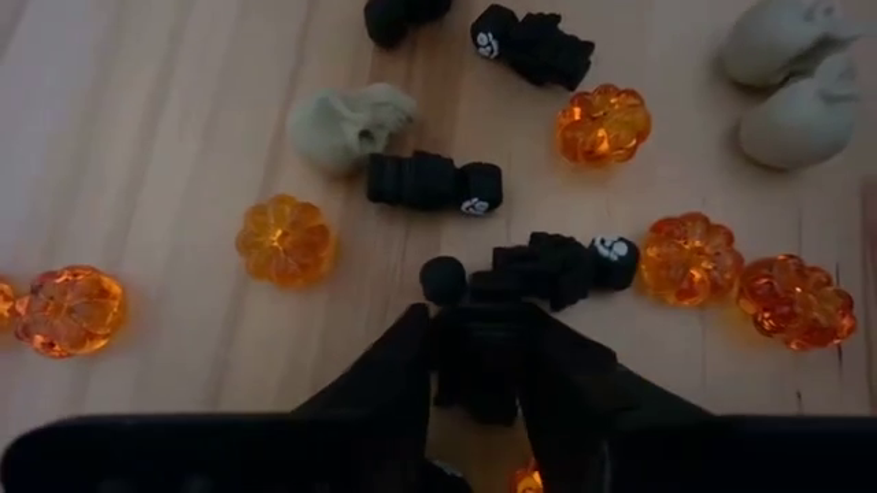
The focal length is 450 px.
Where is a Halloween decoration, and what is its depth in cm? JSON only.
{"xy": [284, 241], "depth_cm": 11.0}
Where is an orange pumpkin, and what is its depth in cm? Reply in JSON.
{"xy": [799, 307], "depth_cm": 9.9}
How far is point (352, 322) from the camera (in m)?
0.114
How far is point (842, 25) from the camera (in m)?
0.111
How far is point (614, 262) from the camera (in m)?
0.105
